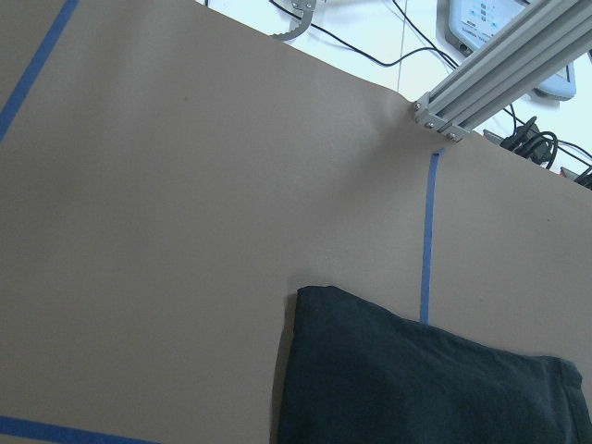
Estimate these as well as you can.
From the camera's viewpoint, the closer of point (510, 94) and point (575, 39) is point (575, 39).
Between point (438, 166) and point (35, 62), the one closer to the camera is point (35, 62).
The distance between the lens and point (240, 125) is 0.411 meters.
Straight-line distance, point (398, 412) to point (240, 125): 0.295 meters.
Between point (510, 94) and point (438, 166), the distance is 0.103 meters.
The distance from the camera to point (398, 412) comes out to 0.370 meters.
